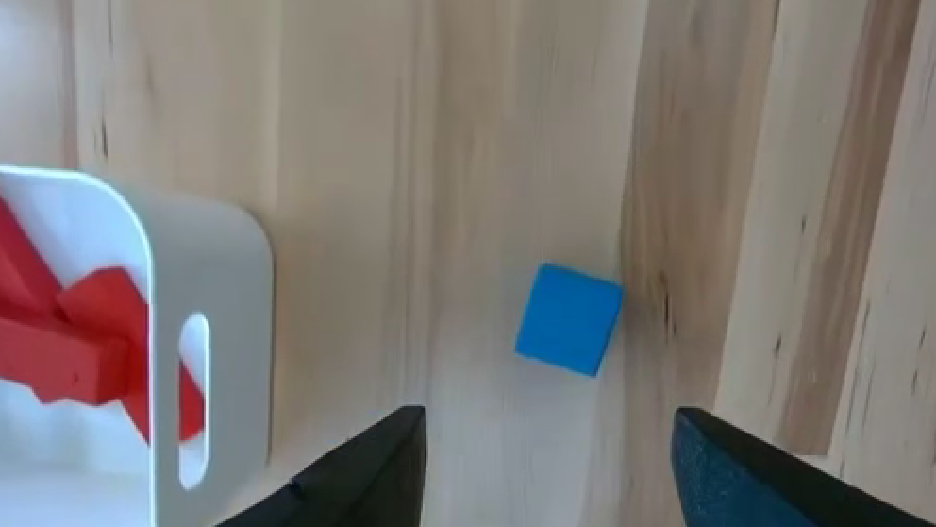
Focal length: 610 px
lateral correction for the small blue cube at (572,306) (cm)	right: 1.2
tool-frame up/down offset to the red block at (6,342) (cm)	down: 2.8
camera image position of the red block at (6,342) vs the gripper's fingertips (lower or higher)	higher
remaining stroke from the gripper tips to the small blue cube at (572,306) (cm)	9.9
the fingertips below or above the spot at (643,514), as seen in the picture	above
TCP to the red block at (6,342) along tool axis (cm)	12.1
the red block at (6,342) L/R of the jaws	left
